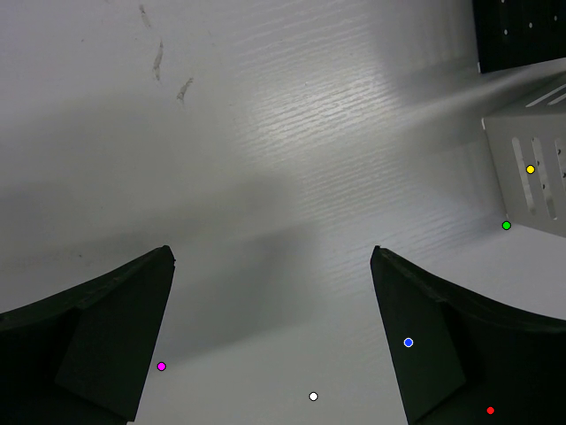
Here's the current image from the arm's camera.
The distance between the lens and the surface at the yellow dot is 0.191 metres.
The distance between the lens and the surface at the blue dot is 0.108 metres.
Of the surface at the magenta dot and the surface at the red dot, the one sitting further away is the surface at the magenta dot.
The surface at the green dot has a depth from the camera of 0.229 metres.
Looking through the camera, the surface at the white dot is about 0.227 metres away.
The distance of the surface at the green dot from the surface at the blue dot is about 0.166 metres.
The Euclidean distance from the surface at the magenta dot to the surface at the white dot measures 0.100 metres.
